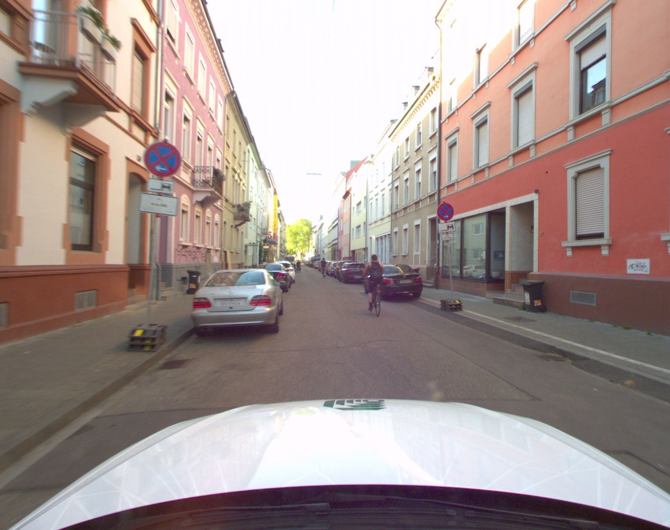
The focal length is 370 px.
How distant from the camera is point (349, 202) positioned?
51.8 metres

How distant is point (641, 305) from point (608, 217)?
7.23ft

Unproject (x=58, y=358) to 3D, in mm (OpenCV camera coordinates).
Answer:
(-3939, 1314, 5543)

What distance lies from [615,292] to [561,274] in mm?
1798

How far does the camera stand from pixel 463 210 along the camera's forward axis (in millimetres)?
16481

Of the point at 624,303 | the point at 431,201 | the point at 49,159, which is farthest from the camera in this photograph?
the point at 431,201

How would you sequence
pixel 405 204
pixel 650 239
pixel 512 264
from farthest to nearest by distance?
pixel 405 204 > pixel 512 264 > pixel 650 239

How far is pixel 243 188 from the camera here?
3150cm

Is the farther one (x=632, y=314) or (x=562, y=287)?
(x=562, y=287)

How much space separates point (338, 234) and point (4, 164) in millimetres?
59984

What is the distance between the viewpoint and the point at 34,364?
5.23 m

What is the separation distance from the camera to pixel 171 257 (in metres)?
14.3

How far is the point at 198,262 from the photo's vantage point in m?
17.9

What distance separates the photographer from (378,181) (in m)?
34.2

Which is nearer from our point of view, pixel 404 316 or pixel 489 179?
pixel 404 316

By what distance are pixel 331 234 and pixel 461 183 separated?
63.3 m

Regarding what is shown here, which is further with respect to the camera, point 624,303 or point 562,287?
point 562,287

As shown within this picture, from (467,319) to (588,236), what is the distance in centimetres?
378

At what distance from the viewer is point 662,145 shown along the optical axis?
737 centimetres

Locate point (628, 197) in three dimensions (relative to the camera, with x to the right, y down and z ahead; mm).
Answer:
(6664, -1515, 8185)

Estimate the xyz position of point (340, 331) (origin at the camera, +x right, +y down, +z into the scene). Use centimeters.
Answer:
(14, 141, 811)

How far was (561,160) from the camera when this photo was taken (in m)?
10.3

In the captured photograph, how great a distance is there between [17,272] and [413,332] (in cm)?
736
